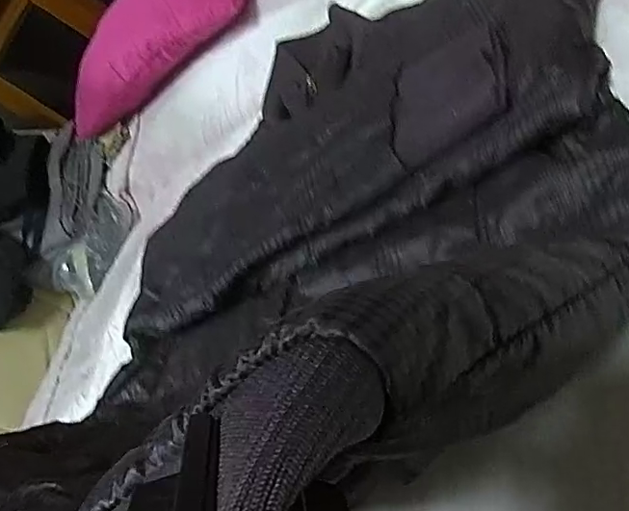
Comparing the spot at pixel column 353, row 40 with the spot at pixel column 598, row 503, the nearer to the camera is the spot at pixel column 598, row 503.
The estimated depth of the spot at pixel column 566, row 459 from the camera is 0.22 m.
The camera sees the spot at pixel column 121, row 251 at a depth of 0.89 m.
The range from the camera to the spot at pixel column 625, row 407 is 0.21 m.
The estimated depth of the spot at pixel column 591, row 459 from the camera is 0.21 m.
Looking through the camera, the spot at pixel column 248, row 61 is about 0.74 m away.
